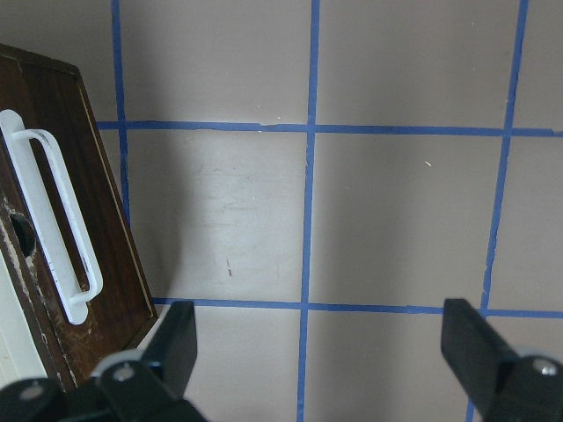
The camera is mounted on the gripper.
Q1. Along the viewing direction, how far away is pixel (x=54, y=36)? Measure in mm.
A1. 497 millimetres.

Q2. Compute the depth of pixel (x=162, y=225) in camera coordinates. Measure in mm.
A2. 541 millimetres.

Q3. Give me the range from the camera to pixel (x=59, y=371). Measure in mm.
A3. 357 millimetres.

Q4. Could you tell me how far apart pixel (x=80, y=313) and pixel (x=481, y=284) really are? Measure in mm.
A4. 478 millimetres.

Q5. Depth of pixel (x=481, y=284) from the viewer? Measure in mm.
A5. 542 millimetres.

